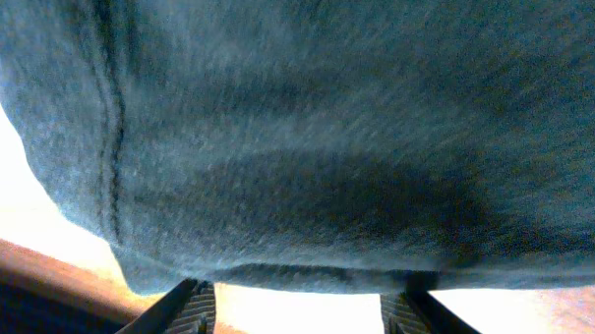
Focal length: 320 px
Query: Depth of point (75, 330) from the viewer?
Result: It's 15.2 cm away.
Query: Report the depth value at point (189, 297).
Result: 7.3 cm, roughly.
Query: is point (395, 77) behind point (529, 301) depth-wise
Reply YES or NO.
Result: NO
